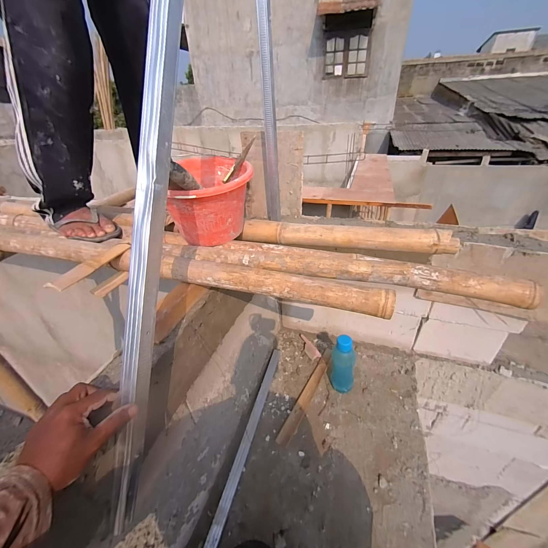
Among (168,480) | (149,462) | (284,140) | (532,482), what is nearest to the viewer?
(149,462)

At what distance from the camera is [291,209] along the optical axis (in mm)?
1046

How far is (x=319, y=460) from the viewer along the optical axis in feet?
2.752

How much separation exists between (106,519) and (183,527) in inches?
12.56

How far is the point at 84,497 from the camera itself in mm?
384

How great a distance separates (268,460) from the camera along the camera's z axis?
33.26 inches

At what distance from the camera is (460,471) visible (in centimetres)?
140.3

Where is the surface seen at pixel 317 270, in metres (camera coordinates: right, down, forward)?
(0.092, -0.008, 0.542)

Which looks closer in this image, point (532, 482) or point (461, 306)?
point (461, 306)

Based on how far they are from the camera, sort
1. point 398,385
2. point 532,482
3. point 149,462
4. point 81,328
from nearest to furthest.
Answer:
point 149,462
point 398,385
point 532,482
point 81,328

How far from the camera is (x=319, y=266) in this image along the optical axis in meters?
0.537

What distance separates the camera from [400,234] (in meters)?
0.624

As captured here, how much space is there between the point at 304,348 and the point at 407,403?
1.456 feet

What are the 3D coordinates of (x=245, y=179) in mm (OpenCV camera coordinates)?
(-61, -205, 564)

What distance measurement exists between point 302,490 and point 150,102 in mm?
1005

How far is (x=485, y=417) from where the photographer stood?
1168 mm

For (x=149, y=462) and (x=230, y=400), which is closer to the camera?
(x=149, y=462)

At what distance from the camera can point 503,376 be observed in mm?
1028

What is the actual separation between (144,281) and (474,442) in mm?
1666

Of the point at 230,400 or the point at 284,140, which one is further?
the point at 284,140

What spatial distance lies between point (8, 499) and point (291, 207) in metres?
0.977

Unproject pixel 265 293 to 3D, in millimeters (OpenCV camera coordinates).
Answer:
(-17, 38, 526)

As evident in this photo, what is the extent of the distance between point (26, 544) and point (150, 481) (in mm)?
250
